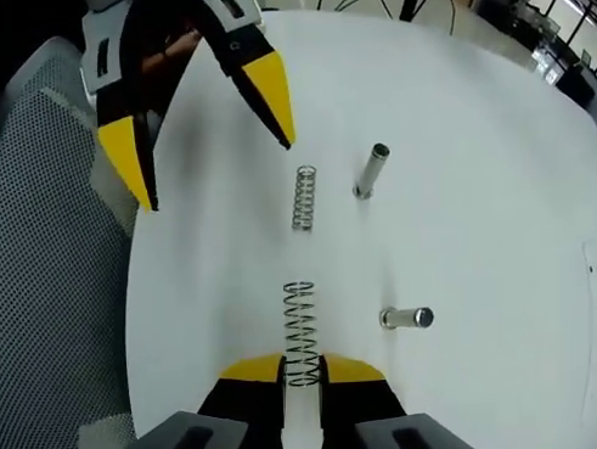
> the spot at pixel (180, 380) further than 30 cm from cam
No.
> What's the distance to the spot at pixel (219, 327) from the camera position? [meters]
0.17 m.
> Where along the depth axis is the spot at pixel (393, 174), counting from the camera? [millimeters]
225 mm.
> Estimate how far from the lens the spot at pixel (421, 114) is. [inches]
10 in.
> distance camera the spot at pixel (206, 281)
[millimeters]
187 mm.
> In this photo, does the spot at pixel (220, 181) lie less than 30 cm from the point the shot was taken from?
Yes.
